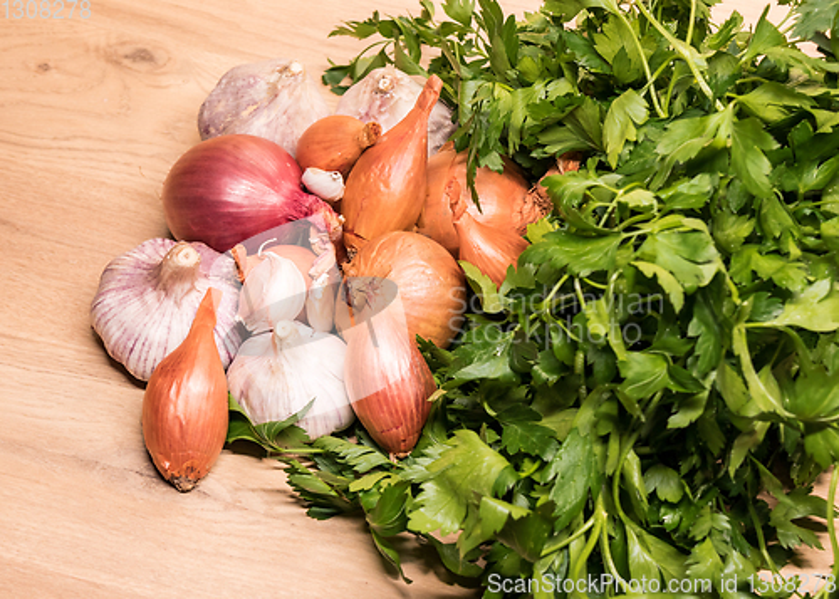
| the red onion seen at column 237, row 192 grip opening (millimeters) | 44 |
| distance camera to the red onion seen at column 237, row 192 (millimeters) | 361 |
